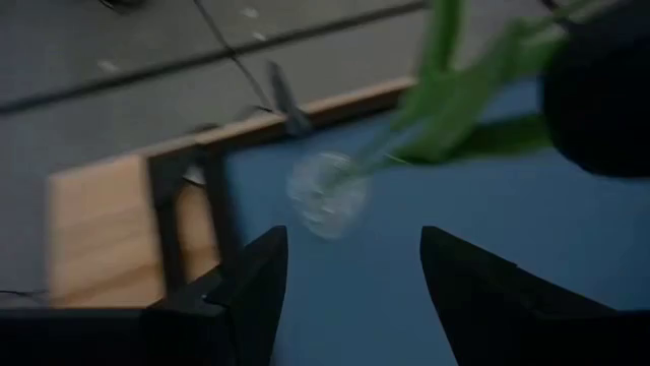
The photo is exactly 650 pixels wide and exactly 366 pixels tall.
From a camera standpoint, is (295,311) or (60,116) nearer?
(295,311)

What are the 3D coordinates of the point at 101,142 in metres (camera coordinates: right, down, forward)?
(-0.967, -0.185, 1.394)

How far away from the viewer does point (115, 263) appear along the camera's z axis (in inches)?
12.87

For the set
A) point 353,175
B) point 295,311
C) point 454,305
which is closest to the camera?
point 454,305

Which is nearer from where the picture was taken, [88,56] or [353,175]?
[353,175]

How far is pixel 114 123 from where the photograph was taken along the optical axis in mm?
1433

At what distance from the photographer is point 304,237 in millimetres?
342

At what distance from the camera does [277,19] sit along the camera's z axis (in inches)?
65.91

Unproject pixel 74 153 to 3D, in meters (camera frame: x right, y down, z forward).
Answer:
(-1.068, -0.140, 1.377)

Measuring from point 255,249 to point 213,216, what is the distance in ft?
0.903

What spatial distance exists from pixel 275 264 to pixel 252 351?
2.2cm

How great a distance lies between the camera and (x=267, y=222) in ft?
1.141

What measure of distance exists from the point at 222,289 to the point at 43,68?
82.32 inches

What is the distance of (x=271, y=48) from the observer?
5.242ft

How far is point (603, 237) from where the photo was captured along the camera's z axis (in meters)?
0.340

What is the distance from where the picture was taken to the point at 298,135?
1.265 ft

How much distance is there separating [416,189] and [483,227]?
7.9cm

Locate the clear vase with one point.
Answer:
(327,193)
